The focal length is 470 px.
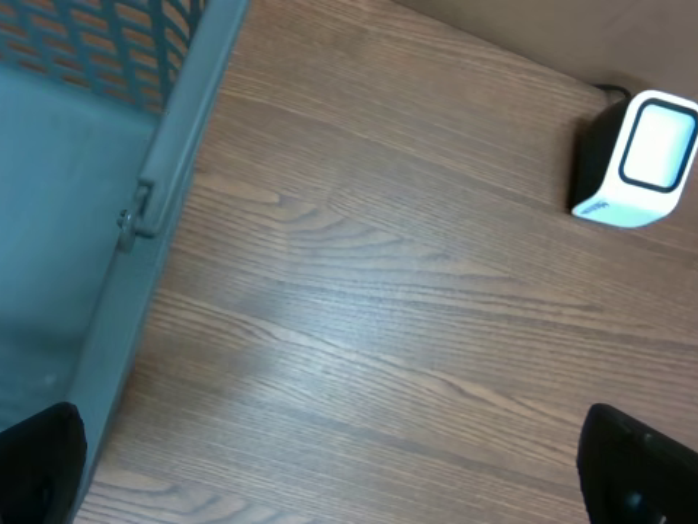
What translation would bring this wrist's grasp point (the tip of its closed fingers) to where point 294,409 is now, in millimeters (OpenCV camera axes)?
(-47, 107, 352)

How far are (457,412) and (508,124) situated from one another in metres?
0.32

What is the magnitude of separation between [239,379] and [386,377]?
0.14 meters

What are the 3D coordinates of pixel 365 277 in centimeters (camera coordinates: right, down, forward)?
(1.6, 1.6, 48.1)

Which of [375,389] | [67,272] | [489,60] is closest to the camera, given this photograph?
[67,272]

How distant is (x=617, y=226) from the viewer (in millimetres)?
555

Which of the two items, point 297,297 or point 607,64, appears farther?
point 607,64

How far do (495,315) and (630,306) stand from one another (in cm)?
16.8

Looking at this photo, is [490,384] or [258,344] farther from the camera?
[490,384]

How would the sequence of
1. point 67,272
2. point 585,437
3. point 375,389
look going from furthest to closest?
1. point 375,389
2. point 67,272
3. point 585,437

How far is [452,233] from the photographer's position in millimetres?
509

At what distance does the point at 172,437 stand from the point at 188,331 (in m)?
0.10

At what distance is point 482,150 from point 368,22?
18.8 centimetres

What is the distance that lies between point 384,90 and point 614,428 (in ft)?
1.57

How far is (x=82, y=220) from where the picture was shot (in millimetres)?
411

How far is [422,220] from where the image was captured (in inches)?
19.82

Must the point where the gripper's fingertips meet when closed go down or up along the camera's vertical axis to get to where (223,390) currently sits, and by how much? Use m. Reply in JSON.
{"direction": "down", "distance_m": 0.086}

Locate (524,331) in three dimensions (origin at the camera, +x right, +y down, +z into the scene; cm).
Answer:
(18.6, 7.4, 51.3)

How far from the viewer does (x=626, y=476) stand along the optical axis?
8.0cm

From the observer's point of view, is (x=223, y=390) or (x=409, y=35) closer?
(x=223, y=390)

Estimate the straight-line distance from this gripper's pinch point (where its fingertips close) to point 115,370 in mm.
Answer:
112

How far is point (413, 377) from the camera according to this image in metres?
0.48

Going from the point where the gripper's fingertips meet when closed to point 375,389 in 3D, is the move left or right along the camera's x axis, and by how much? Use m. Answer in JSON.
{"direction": "right", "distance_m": 0.032}

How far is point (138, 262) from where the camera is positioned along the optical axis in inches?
7.07

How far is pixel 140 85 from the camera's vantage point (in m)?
0.38

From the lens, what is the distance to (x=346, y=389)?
18.15 inches

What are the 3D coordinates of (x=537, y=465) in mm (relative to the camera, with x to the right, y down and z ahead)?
(194, 210, 496)
